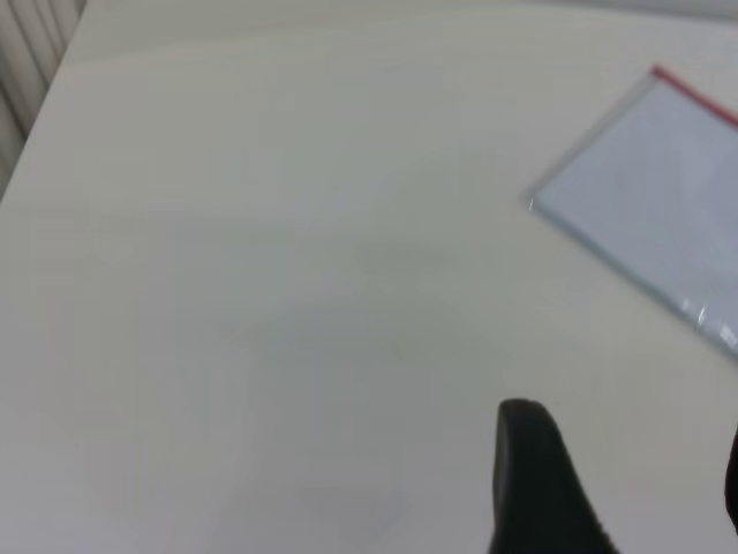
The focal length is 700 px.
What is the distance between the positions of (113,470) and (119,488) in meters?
0.014

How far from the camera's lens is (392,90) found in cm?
68.8

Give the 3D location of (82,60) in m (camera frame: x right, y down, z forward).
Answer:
(-0.280, -0.214, 0.679)

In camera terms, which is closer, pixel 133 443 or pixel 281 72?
pixel 133 443

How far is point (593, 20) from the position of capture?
756mm

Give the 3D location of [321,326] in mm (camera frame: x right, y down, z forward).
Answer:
(-44, 32, 563)

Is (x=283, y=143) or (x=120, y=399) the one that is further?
(x=283, y=143)

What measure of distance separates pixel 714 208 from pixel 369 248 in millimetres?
315

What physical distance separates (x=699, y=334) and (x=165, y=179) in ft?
1.535

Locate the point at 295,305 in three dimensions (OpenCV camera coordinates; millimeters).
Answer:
(-66, 16, 570)

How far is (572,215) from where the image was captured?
0.631 metres

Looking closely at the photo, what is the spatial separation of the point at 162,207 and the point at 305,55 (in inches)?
8.59

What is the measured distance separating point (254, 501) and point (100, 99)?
1.308 ft

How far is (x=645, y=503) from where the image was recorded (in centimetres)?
51.5

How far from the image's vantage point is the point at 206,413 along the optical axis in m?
0.522

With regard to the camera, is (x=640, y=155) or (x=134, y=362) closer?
(x=134, y=362)

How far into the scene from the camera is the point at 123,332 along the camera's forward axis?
54.8 centimetres

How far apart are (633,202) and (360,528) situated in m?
0.375

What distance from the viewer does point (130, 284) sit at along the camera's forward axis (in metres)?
0.568

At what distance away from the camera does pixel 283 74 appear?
0.689 m

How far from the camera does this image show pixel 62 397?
0.520 m
